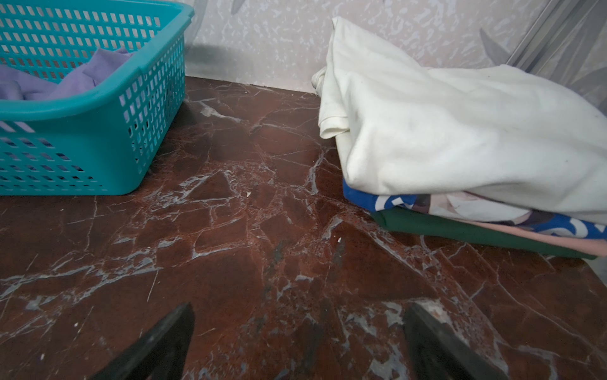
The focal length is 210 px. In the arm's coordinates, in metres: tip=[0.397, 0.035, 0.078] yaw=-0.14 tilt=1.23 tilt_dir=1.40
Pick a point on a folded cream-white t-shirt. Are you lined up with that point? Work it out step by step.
Folded cream-white t-shirt: pixel (460, 131)
Going straight down, the gripper lands at: (285, 347)
Offset right in the picture: about 0.106 m
Offset up in the picture: about 0.092 m
Picture right, in the arm's axes = (cos(yaw), sin(yaw)) = (cos(-0.14), sin(-0.14)) = (0.990, -0.140)
Picture up, in the arm's axes = (-sin(yaw), cos(yaw)) = (0.140, 0.990)
Move = offset right * picture right + offset up * picture up = 0.106 * (0.990, -0.140) + 0.092 * (0.140, 0.990) = (0.118, 0.076) m
New position = tip + move = (0.397, 0.035) + (0.118, 0.076) = (0.515, 0.111) m
Length of the move = sqrt(0.118^2 + 0.076^2) = 0.140 m
Lined up (within 0.02 m)? 0.140 >= 0.02, so no
